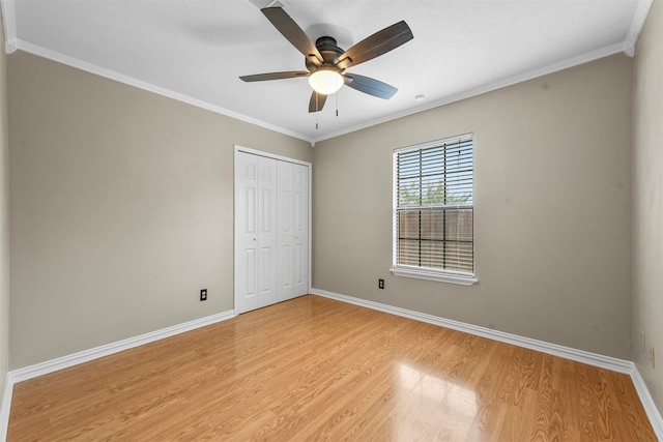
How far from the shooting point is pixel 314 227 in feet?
15.1

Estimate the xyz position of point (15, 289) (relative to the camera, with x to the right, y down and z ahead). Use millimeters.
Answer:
(-2417, 522, 2141)

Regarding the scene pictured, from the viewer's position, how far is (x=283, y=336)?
293 cm

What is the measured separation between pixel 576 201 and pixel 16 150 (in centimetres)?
453

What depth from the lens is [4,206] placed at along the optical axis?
192cm

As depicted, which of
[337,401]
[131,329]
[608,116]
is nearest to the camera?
[337,401]

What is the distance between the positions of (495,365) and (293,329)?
6.39 feet

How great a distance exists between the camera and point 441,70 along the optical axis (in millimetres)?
2588

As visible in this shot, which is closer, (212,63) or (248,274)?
(212,63)

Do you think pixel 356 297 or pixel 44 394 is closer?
pixel 44 394

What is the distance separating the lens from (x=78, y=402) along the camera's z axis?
1895 millimetres

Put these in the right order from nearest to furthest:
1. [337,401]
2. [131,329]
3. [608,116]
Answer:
[337,401] < [608,116] < [131,329]

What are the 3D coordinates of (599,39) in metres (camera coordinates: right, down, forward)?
(2.05, -1.39, 2.15)

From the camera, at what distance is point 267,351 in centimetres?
261

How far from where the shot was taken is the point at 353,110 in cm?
349

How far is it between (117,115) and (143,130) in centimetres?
23

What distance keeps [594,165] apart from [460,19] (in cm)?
164

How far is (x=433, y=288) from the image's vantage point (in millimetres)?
3279

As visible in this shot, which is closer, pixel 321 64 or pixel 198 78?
pixel 321 64

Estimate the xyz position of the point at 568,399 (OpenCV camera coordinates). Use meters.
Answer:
(1.59, 1.20, 1.89)

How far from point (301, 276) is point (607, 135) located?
12.6ft

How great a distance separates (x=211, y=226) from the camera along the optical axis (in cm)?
335

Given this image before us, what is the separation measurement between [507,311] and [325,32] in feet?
9.72
